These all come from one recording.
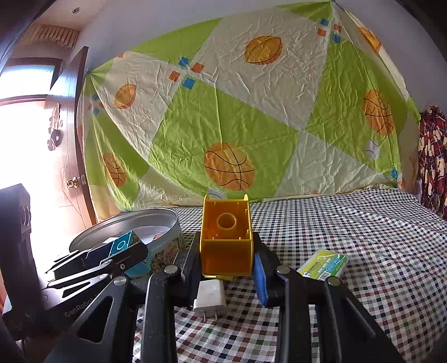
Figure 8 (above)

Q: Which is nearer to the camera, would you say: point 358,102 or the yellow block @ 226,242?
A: The yellow block @ 226,242.
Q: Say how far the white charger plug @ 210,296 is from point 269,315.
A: ~71 mm.
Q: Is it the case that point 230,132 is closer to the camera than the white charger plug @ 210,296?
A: No.
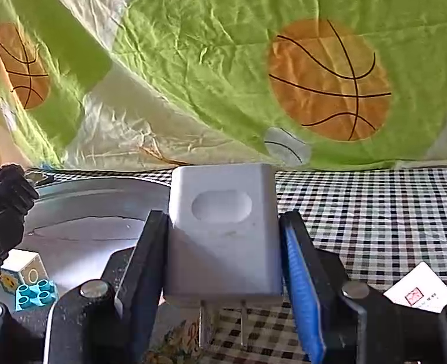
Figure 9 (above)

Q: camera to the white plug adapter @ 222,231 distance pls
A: ~111 mm.
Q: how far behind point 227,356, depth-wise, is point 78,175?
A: ~377 mm.
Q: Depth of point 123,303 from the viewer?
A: ~79 mm.
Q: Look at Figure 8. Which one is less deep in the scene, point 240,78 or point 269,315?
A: Point 269,315.
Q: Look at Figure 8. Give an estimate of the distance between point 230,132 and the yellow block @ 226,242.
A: ~449 mm.
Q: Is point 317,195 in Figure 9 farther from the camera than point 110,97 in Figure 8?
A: No.
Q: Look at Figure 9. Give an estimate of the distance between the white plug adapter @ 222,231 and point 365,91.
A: ~364 mm.
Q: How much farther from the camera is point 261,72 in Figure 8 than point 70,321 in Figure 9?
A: 354 mm.
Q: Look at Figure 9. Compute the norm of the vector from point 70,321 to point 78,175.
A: ~572 mm.
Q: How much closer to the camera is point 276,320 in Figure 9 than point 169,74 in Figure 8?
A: 241 mm.
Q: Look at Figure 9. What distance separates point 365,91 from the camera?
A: ~406 mm.
